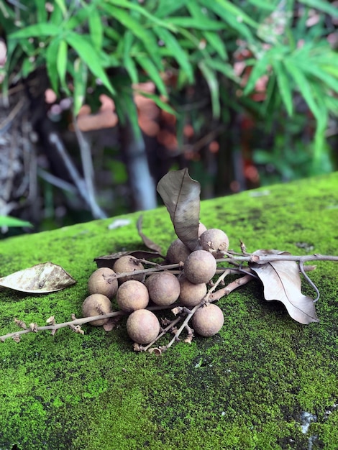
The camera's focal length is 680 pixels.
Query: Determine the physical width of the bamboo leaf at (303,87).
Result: approximately 1.5 centimeters
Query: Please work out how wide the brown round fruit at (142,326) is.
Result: approximately 2.4 centimeters
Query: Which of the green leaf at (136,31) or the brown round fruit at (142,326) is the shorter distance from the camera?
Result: the brown round fruit
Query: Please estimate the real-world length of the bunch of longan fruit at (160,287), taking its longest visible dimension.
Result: approximately 11.9 centimeters
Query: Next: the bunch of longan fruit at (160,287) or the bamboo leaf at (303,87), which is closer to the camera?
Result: the bunch of longan fruit
